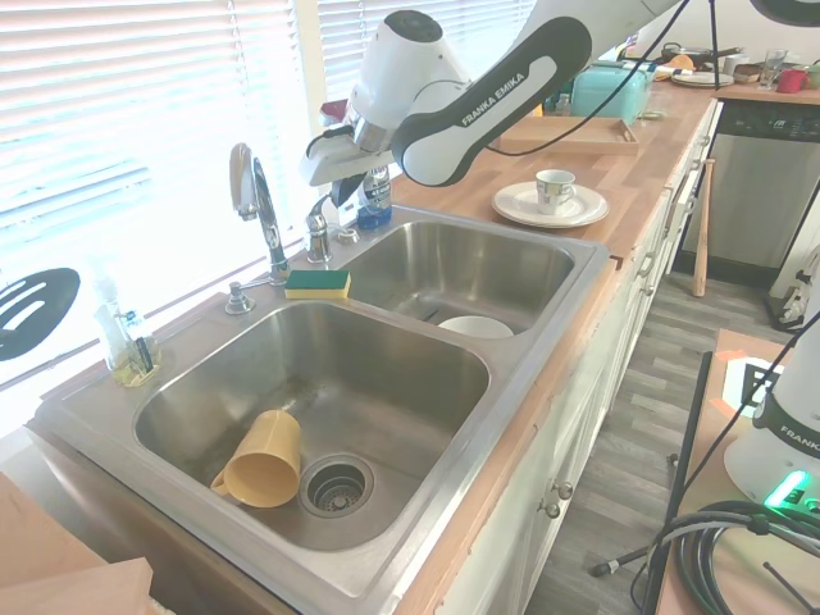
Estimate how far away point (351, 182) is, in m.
0.827
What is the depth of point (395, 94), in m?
0.642
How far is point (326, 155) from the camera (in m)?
0.704
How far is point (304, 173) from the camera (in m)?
0.736
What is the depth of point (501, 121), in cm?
56.3
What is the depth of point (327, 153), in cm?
70.1
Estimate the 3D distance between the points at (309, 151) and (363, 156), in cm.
9.7
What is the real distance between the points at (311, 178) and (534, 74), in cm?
34.8
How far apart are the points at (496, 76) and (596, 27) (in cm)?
10.4
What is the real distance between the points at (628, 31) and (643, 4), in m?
0.030
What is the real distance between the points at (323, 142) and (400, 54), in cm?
16.3
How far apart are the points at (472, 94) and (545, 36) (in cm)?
9.1
